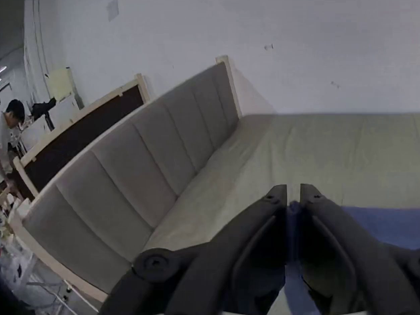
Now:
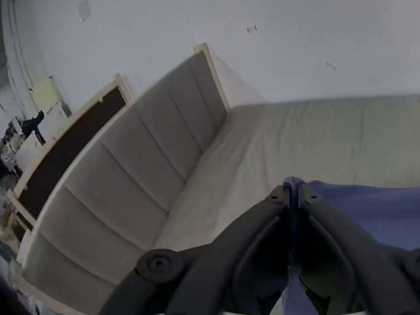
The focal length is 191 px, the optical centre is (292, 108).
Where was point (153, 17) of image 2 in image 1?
[180, 27]
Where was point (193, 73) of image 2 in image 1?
[214, 81]
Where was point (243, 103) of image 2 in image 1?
[254, 112]
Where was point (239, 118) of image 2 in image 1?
[249, 125]
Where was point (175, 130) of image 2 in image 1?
[194, 126]
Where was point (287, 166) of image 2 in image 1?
[290, 167]
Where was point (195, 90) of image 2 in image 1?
[214, 95]
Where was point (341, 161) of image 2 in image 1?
[337, 164]
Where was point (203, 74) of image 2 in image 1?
[222, 83]
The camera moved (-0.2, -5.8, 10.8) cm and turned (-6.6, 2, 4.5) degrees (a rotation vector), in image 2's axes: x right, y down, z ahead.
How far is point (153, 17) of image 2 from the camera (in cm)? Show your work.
Same point in image 1: (180, 27)
Lens distortion: too large to triangulate
Depth ≈ 78.0 cm
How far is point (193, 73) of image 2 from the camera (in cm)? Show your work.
Same point in image 1: (214, 81)
Lens distortion: too large to triangulate
Depth ≈ 75.4 cm
